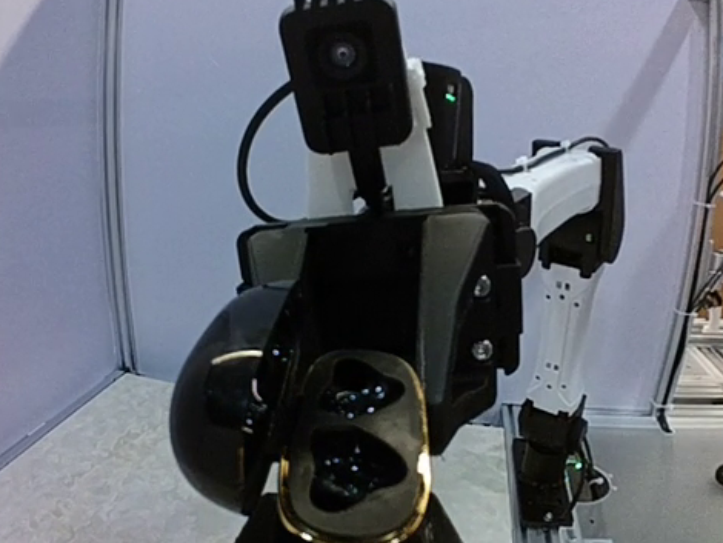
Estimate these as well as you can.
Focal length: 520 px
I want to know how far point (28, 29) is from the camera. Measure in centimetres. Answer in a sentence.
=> Looking through the camera, point (28, 29) is about 62.8 cm away.
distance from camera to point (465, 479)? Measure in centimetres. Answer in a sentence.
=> Relative to the camera, point (465, 479) sits at a depth of 68.9 cm.
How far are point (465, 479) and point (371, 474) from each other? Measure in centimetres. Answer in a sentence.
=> The real-world distance between point (465, 479) and point (371, 474) is approximately 68.5 cm.
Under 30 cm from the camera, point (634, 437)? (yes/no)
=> no
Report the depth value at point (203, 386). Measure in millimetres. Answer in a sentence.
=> Seen from the camera, point (203, 386) lies at a depth of 75 mm.
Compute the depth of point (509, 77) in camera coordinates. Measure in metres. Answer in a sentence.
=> The camera sees point (509, 77) at a depth of 0.739 m.
